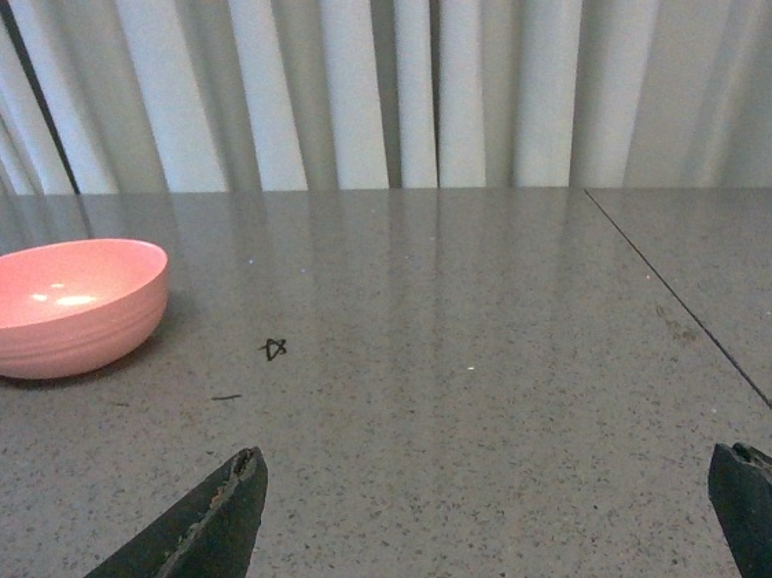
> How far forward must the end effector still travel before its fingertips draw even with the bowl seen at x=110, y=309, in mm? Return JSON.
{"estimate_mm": 198}
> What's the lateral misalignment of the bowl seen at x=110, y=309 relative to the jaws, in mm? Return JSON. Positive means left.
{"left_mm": 188}
